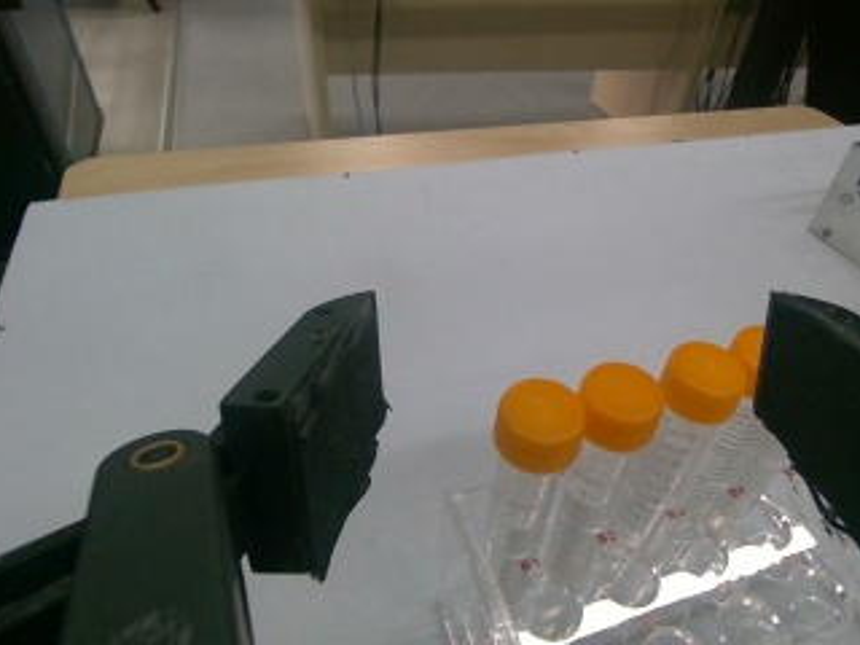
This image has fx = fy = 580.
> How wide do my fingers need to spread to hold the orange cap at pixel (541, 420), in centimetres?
2cm
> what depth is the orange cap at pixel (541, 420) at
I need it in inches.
5in
